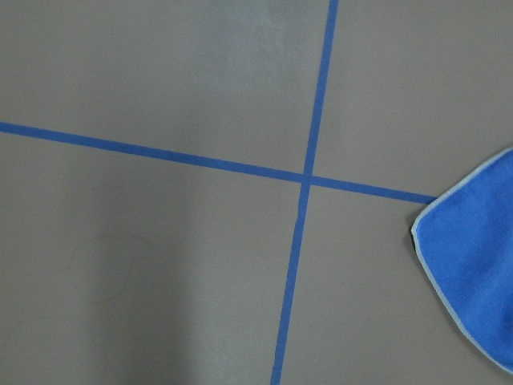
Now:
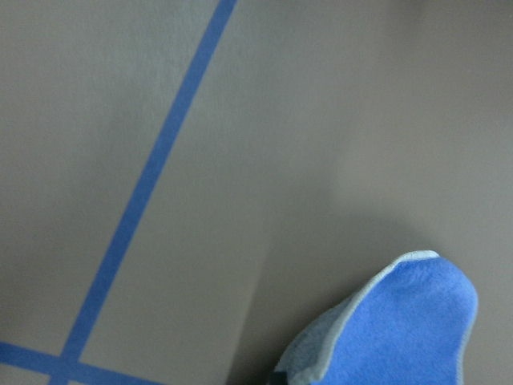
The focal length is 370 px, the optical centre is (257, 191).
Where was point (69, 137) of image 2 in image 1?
[279, 66]
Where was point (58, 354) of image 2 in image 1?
[302, 173]
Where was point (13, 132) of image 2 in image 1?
[255, 70]
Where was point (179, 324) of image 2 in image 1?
[356, 151]
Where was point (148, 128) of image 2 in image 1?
[315, 51]
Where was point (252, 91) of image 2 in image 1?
[365, 14]
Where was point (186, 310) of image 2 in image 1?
[358, 144]
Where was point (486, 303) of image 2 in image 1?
out of view
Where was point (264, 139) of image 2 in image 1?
[379, 40]
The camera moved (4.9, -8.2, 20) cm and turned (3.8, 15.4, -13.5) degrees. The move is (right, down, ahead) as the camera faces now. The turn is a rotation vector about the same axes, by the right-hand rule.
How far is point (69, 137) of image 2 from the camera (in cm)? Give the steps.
In image 1: (279, 66)
Lens distortion: small
Corrected for the turn = (279, 66) rotated by (-3.8, -15.4, 13.5) degrees = (206, 88)
Shift in x = 206 − 69 = 137 px
Pixels from centre = 206 − 257 = -51 px
Depth = (focal length × move right − pixels from centre × move ahead) / shift = (370 × 4.9 − (-51) × 20) / 137 = (1813 − (-1020)) / 137 = 2833 / 137 = 20.7 cm
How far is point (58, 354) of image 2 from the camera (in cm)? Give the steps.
In image 1: (302, 173)
Lens distortion: small
Corrected for the turn = (302, 173) rotated by (-3.8, -15.4, 13.5) degrees = (203, 197)
Shift in y = 197 − 354 = -157 px
Pixels from centre = 197 − 191 = 6 px
Depth = (focal length × move down − pixels from centre × move ahead) / shift = (370 × (-8.2) − 6 × 20) / (-157) = (-3034 − 120) / (-157) = -3154 / (-157) = 20.1 cm
